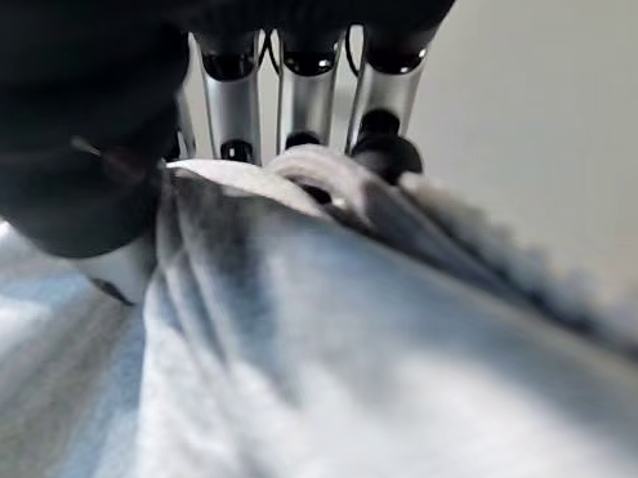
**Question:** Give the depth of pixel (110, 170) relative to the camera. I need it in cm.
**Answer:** 6.5 centimetres

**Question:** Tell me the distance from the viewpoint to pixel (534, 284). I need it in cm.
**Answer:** 8.6 centimetres

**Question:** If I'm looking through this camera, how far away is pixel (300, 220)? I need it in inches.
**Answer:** 3.6 inches

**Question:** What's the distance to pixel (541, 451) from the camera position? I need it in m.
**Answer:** 0.068 metres

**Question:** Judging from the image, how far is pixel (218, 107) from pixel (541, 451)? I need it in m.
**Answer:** 0.123 metres

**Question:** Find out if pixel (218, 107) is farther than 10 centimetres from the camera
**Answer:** yep

